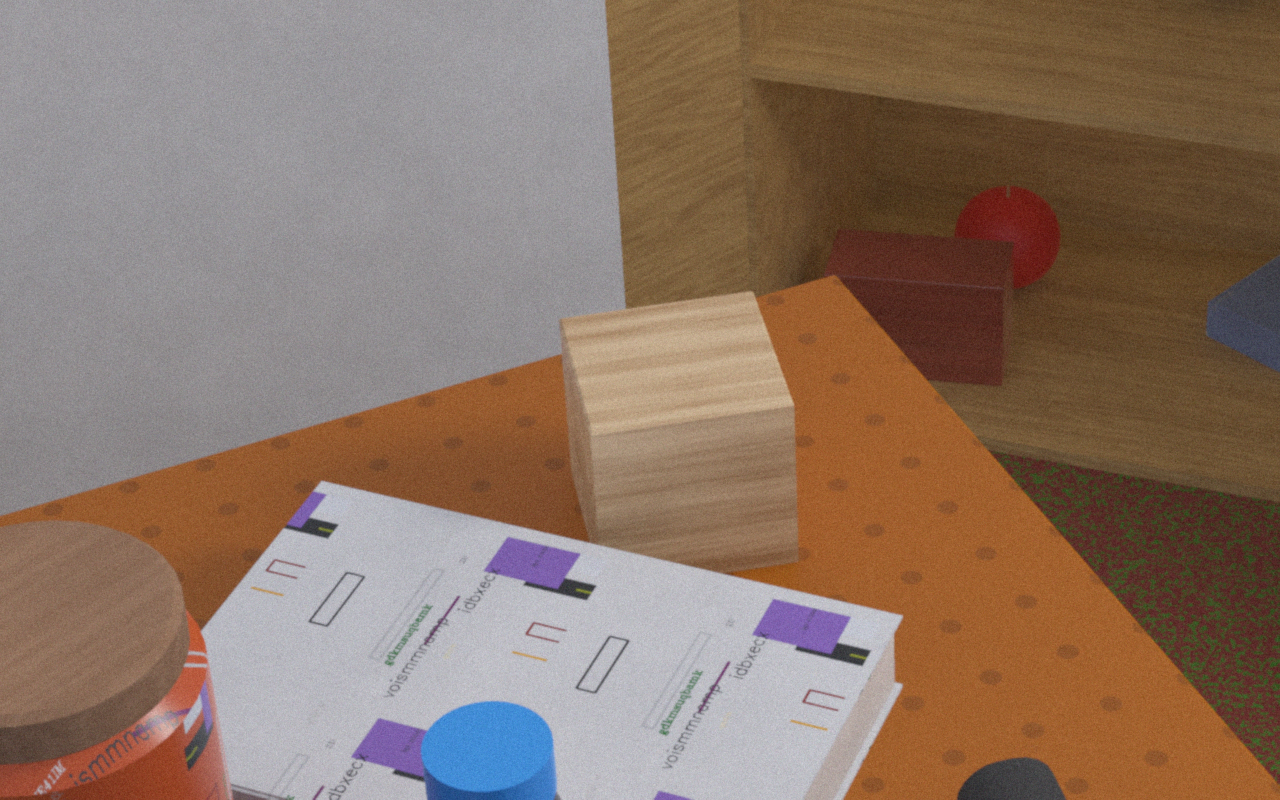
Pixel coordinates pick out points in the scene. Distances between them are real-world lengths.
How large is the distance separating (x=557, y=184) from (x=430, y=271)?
0.064 m

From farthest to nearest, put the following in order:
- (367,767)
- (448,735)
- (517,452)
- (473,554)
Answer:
(517,452) → (473,554) → (367,767) → (448,735)

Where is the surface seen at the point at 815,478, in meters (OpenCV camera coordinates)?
(0.055, 0.025, 1.006)

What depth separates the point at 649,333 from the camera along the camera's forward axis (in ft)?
3.178

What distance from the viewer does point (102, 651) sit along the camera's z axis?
0.724 meters

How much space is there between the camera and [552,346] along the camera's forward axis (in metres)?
1.370

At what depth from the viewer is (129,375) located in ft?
4.238

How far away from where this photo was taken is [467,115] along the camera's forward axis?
1289mm

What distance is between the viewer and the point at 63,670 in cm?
71.9

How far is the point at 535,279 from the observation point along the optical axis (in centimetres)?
134.7

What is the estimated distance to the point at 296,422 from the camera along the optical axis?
1.338 m

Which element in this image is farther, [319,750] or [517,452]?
[517,452]

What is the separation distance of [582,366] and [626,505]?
0.044 meters

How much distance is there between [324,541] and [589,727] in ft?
0.387

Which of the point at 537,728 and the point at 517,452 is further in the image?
the point at 517,452

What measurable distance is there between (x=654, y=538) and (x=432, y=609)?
76 millimetres

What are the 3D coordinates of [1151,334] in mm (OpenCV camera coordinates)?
(370, -47, 2304)

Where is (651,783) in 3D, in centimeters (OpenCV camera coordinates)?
(0.3, 10.3, 85.9)

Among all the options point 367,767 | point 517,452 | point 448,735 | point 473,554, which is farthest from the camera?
point 517,452

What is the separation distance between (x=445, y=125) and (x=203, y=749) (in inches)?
22.60

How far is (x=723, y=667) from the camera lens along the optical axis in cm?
89.5

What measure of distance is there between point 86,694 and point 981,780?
256mm
